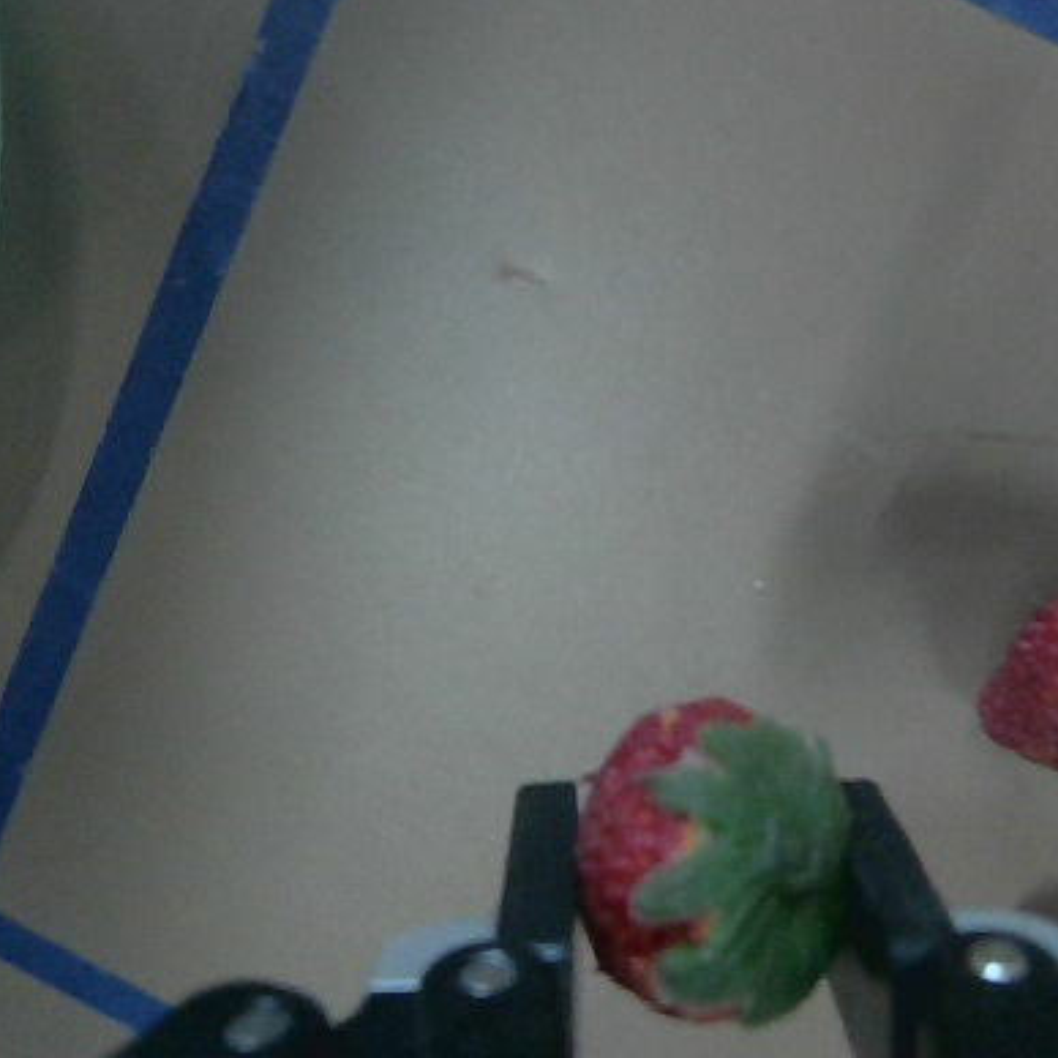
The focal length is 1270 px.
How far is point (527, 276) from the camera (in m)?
0.204
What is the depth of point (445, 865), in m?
0.228
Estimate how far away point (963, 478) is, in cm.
20.1
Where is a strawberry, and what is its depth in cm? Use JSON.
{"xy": [713, 833], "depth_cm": 13.5}
